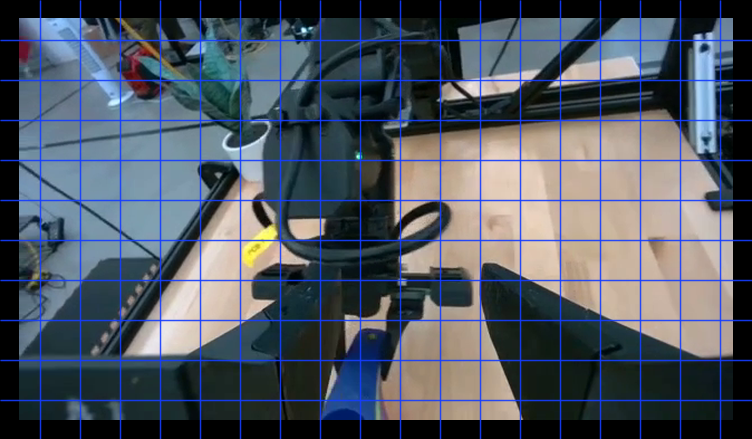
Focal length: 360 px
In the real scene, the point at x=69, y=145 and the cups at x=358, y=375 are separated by 4601 mm, point to point.
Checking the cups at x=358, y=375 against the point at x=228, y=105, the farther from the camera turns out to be the point at x=228, y=105.
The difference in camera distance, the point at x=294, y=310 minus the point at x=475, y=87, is -642 mm.
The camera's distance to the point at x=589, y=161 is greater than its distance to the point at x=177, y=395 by 474 mm.
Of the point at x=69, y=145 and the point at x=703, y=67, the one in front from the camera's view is the point at x=703, y=67.
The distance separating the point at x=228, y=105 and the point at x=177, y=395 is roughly 640 mm.
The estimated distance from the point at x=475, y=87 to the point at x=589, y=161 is 294 mm.
